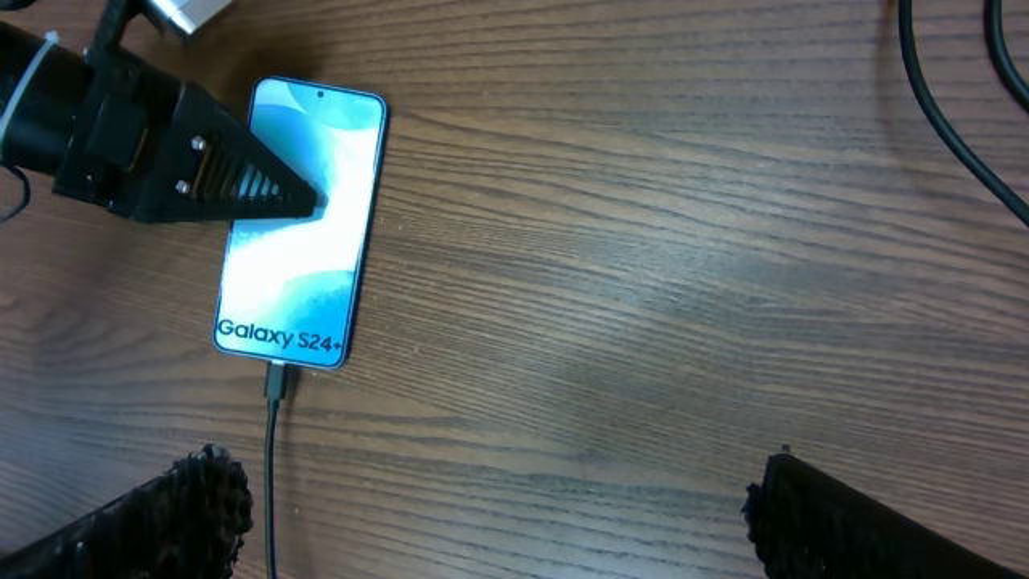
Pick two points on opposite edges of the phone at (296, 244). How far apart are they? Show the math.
Real size ≈ 15.7 cm
Edge pixels: (277, 359), (324, 85)
Size in pixels = √((324 - 277)² + (359 - 85)²) = 278 px
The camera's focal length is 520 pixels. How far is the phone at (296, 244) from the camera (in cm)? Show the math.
Depth = focal length · real size / size in pixels = 520 · 15.7 / 278 = 29.4 cm
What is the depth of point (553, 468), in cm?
27.0
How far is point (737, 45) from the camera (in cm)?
25.0
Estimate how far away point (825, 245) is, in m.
0.238
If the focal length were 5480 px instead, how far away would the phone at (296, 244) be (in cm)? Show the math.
Depth = focal length · real size / size in pixels = 5480 · 15.7 / 278 = 309.5 cm
